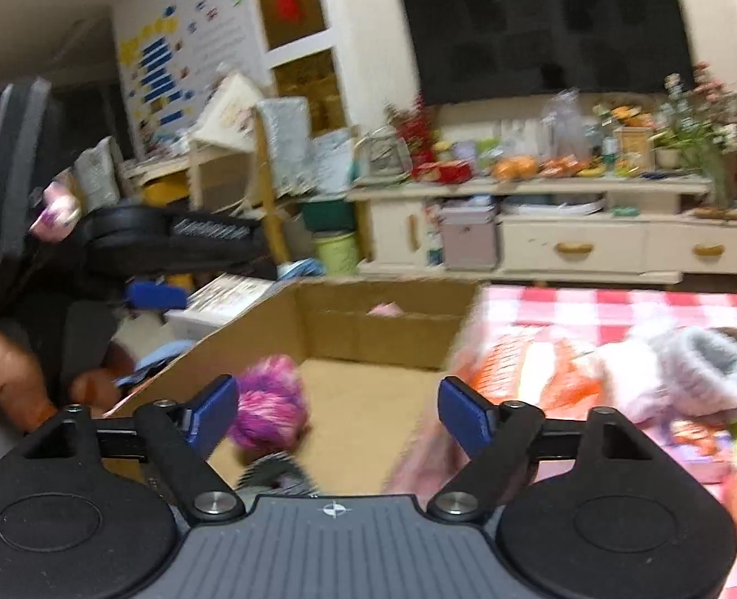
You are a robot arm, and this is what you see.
Estimate depth: the point at 581,259.
Roughly 1.21 metres.

I'm trying to figure out if the point at 472,185 or the point at 81,37 is closer to the camera. Which?
The point at 472,185.

Which is the more faraway one, the point at 20,53 or the point at 435,141?
The point at 20,53.

What distance is there between the point at 81,37 and the point at 581,259?
Roughly 3.85 metres.

Depth estimate for the point at 401,260, please.
Roughly 1.57 metres.

